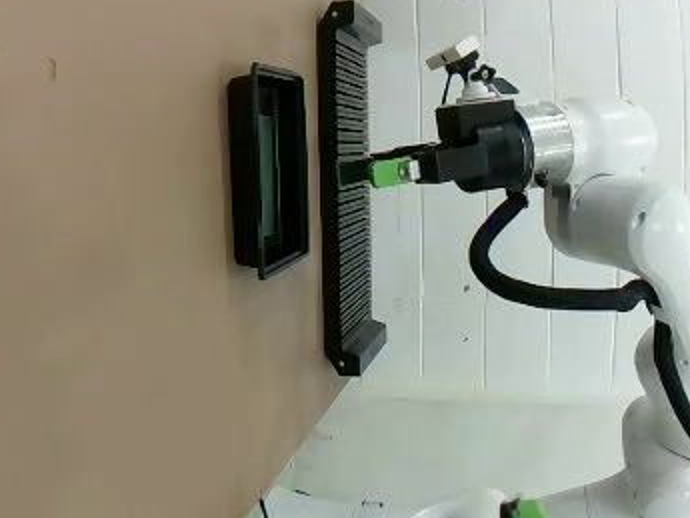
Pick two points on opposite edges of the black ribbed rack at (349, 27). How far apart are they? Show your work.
Real size ≈ 47.2 cm
Edge pixels: (348, 0), (353, 374)
Size in the image = √((353 − 348)² + (374 − 0)²) = 374 px
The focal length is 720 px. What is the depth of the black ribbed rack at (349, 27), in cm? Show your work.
Distance from the camera = focal length × real size / size in the image = 720 × 47.2 / 374 = 90.9 cm
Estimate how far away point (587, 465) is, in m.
2.025
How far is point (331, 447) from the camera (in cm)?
225.4
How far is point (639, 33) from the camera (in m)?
1.818
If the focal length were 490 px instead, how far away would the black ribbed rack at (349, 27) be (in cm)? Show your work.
Distance from the camera = focal length × real size / size in the image = 490 × 47.2 / 374 = 61.8 cm
